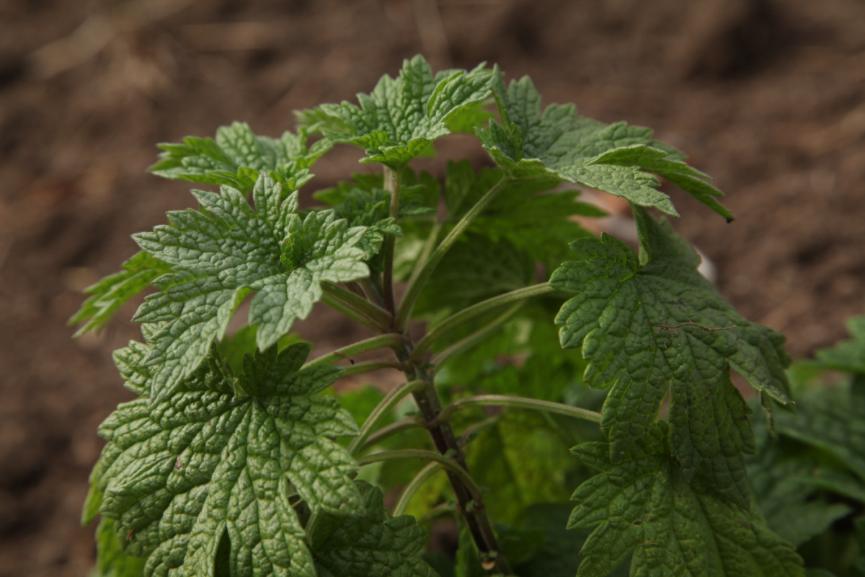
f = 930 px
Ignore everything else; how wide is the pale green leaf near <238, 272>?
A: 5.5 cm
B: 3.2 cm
A
